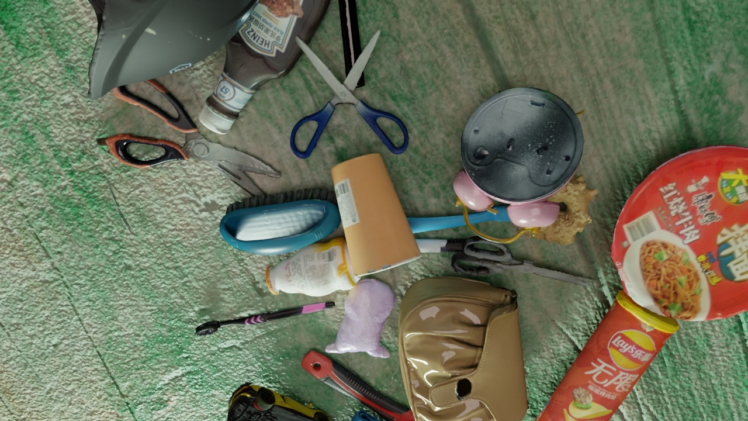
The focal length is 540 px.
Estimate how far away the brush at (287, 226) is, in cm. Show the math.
Edges: (220, 233), (339, 213)
True size across the view ≈ 13.7 cm
Size in pixels = √((339 − 220)² + (233 − 213)²) = 121 px
Depth = focal length × true size / size in pixels = 540 × 13.7 / 121 = 61.1 cm
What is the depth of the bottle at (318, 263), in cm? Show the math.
Edges: (266, 283), (350, 262)
True size across the view ≈ 10.3 cm
Size in pixels = √((350 − 266)² + (283 − 262)²) = 87 px
Depth = focal length × true size / size in pixels = 540 × 10.3 / 87 = 63.9 cm
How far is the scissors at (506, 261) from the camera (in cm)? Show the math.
Edges: (451, 265), (592, 279)
True size across the view ≈ 16.3 cm
Size in pixels = √((592 − 451)² + (279 − 265)²) = 142 px
Depth = focal length × true size / size in pixels = 540 × 16.3 / 142 = 62.0 cm
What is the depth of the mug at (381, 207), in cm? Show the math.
Edges: (351, 158), (389, 269)
True size across the view ≈ 12.9 cm
Size in pixels = √((389 − 351)² + (269 − 158)²) = 117 px
Depth = focal length × true size / size in pixels = 540 × 12.9 / 117 = 59.5 cm
